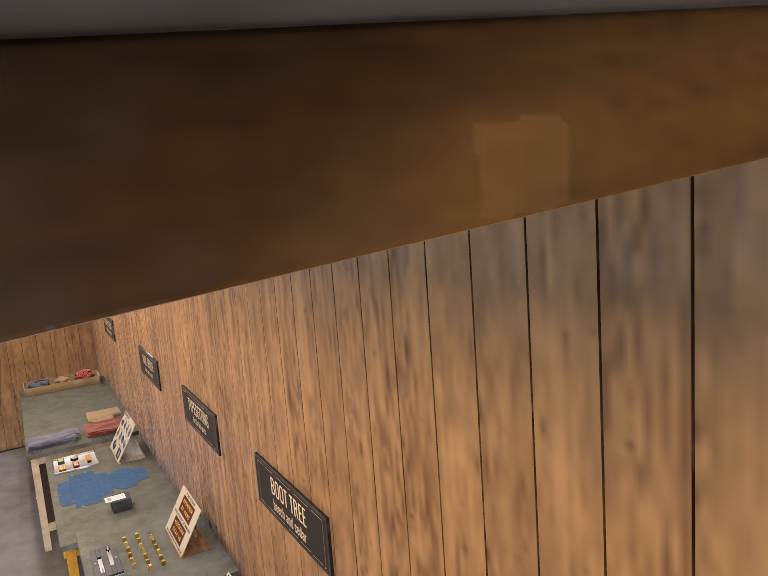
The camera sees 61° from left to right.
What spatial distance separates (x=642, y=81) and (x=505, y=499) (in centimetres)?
100.7

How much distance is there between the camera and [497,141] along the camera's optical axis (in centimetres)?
29.0

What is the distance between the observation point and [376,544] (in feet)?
5.62

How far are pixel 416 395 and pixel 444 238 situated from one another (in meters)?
0.38

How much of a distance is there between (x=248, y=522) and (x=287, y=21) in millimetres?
2847

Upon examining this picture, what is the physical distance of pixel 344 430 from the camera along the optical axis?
179.1 cm

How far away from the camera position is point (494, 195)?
11.48 inches

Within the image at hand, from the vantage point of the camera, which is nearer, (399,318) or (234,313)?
(399,318)

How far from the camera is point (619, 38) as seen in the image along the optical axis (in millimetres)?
323

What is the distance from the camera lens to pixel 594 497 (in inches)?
39.65

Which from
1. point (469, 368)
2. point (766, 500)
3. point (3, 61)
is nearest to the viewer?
point (3, 61)

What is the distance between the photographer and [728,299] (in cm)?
77.4

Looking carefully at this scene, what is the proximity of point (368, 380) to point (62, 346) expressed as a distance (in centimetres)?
698.5

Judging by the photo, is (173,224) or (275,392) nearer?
(173,224)

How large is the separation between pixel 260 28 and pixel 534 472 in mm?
1030

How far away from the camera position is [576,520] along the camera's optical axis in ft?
3.44

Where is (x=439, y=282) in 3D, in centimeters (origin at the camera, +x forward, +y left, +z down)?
(129.4, -11.1, -1.1)

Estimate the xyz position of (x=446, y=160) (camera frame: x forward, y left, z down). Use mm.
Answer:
(277, -27, -54)

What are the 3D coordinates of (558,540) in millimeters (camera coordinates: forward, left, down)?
(1092, -295, 426)

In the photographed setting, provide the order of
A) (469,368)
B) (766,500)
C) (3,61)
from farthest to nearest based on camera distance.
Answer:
(469,368) > (766,500) > (3,61)

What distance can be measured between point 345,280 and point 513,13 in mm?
1385

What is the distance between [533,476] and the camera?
3.694 feet

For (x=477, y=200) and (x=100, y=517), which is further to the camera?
(x=100, y=517)
